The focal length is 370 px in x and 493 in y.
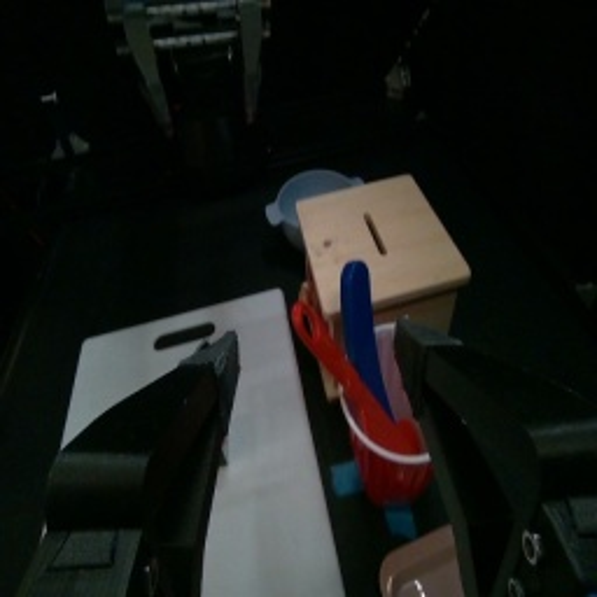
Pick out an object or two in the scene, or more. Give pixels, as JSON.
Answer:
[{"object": "red plastic cup", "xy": [374, 446]}]

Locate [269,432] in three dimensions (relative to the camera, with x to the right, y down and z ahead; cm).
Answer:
(-3.2, 11.0, 40.4)

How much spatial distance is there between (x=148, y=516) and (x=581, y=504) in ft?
0.277

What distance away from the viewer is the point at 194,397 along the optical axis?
0.096 metres

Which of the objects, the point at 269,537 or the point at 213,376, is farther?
the point at 269,537

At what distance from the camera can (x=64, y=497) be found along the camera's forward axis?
0.229ft

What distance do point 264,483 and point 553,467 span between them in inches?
13.06

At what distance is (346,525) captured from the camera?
0.346 m

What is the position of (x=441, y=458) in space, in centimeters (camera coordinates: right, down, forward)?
(4.4, 3.7, 11.2)

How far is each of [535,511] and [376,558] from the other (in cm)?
29.4

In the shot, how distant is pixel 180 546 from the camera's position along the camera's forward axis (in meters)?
0.099

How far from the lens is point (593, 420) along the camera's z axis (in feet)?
0.244

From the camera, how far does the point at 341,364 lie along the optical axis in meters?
0.287

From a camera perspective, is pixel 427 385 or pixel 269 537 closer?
pixel 427 385

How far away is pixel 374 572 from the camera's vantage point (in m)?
0.321

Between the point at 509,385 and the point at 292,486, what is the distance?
1.012 feet

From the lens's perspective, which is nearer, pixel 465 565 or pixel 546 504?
pixel 546 504

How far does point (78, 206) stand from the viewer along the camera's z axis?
2.307 feet
